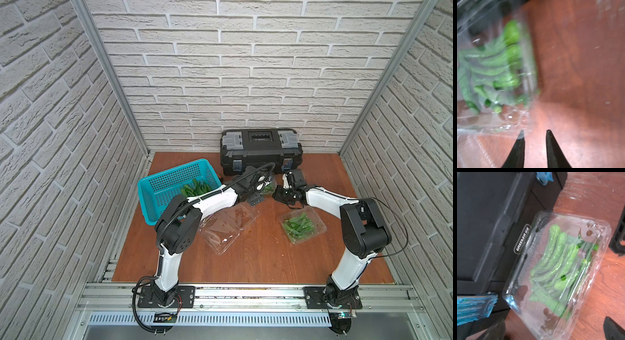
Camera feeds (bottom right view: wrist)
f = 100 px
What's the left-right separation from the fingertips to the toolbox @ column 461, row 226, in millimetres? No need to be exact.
113mm to the left.
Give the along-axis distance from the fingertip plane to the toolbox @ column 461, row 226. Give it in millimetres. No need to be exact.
Approximately 64mm.
